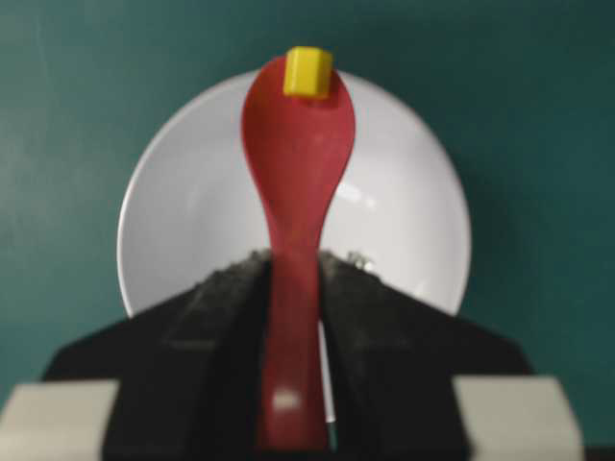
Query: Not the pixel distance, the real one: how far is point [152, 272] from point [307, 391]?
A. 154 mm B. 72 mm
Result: A
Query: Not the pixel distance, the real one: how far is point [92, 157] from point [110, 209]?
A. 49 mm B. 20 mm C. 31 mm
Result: C
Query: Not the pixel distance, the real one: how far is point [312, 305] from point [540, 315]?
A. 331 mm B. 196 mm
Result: B
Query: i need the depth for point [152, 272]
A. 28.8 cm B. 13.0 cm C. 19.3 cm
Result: A
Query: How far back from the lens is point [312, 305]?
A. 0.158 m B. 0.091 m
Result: A
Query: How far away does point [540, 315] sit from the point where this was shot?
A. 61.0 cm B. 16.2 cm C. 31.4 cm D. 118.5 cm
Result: C
